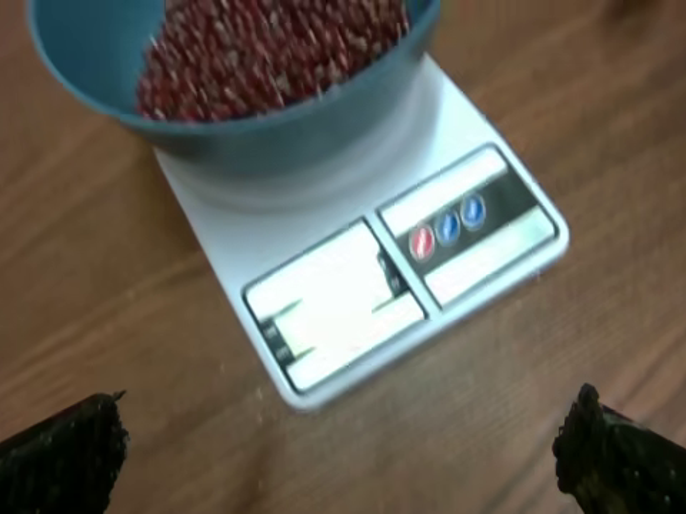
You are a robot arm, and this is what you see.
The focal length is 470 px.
1. How far does the bowl located at x=236, y=126 lie from the point of view of this shot, in cm?
approx. 15 centimeters
2. Tell me the distance between pixel x=123, y=346 and the bowl located at x=236, y=126. Use cm.
approx. 14 centimeters
3. From this vantage point, how far off is the scale located at x=363, y=286, in cm?
approx. 21 centimeters
4. Give me the range from the camera to pixel x=630, y=326. Use cm.
approx. 21 centimeters
5. So which is further, pixel x=630, y=172 or pixel x=449, y=427?
pixel x=630, y=172
6. What's the range from the camera to pixel x=123, y=346, in cm?
approx. 23 centimeters
7. Please tell me the depth of pixel x=558, y=149 as seen from the camera. Use cm.
approx. 24 centimeters
8. Range to pixel x=133, y=103, in cm?
approx. 22 centimeters
